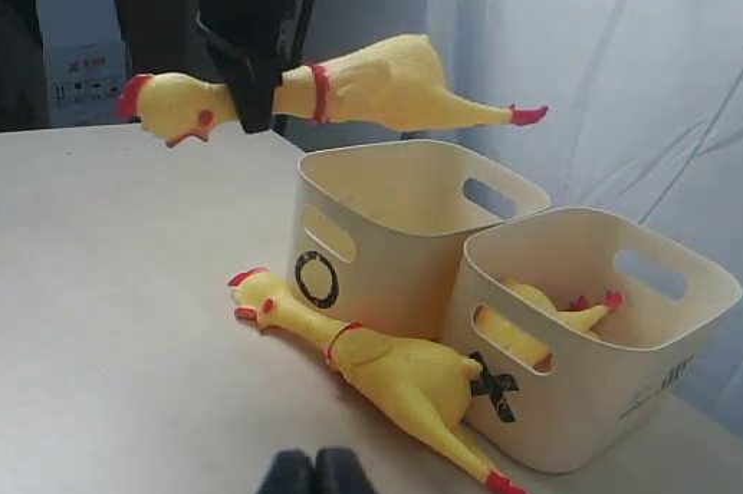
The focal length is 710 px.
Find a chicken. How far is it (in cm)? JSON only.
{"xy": [417, 381], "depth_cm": 54.5}
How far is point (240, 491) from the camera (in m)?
0.516
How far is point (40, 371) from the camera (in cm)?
58.6
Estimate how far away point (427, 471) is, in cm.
56.4
